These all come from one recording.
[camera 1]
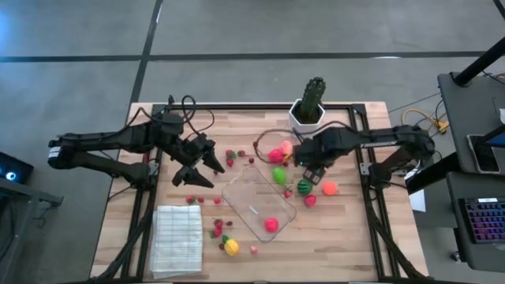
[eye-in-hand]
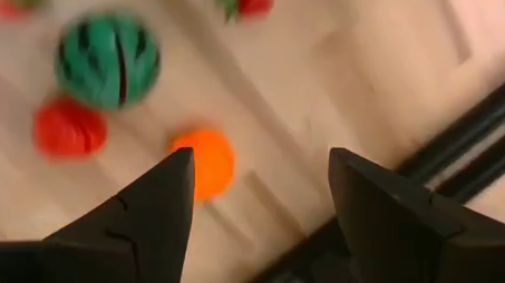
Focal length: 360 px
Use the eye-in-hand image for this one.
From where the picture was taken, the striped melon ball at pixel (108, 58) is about 201 millimetres away.
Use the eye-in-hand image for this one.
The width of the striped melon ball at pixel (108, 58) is 57 millimetres.
